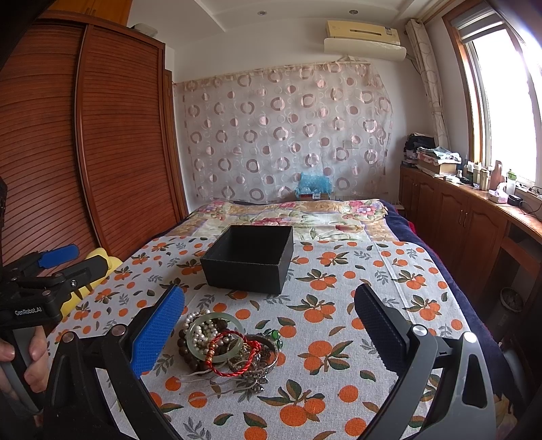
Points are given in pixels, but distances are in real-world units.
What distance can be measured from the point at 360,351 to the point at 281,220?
3.824ft

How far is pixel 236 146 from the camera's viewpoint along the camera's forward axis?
210.8 cm

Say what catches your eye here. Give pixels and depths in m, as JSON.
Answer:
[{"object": "bed", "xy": [390, 288], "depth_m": 0.283}]

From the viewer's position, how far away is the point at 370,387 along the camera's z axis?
0.499 feet

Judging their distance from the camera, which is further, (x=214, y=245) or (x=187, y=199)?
(x=187, y=199)

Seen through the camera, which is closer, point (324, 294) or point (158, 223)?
point (324, 294)

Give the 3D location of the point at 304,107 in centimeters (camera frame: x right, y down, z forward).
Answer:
(35.3, -122.3, 185.0)

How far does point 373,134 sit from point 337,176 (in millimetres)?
612

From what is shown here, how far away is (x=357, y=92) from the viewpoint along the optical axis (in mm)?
1660

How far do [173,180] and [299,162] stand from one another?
4.210 feet

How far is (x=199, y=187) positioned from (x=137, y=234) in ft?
4.649

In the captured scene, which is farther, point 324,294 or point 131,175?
point 131,175

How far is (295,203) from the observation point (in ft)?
5.080

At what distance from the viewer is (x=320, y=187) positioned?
2074 mm

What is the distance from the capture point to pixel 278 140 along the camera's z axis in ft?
6.657

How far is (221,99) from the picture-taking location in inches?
75.36

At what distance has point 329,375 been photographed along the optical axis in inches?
7.02

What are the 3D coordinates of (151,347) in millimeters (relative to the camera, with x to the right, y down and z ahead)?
(-50, 51, 68)
